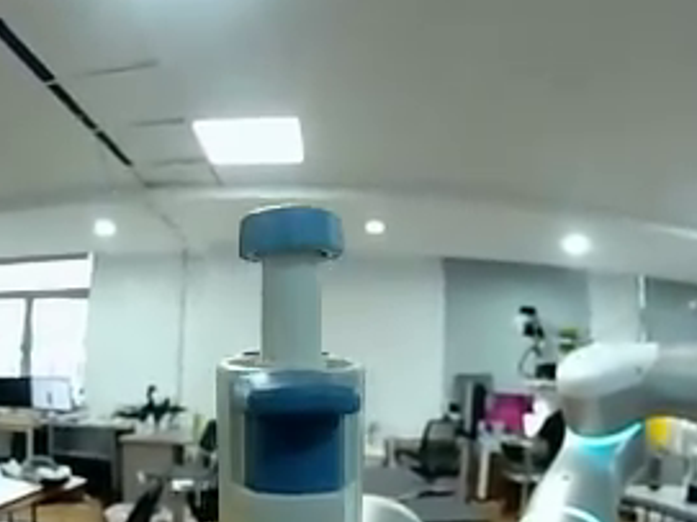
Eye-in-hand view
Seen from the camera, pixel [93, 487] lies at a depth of 4.4 metres.
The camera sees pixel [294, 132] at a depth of 3.1 metres.
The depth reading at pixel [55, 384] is 4.9 metres.
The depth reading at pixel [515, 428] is 5.0 metres.
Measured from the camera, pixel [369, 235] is 5.0 metres away.
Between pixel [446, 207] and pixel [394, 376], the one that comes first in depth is pixel [446, 207].
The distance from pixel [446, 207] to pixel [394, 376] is 1.9 metres.
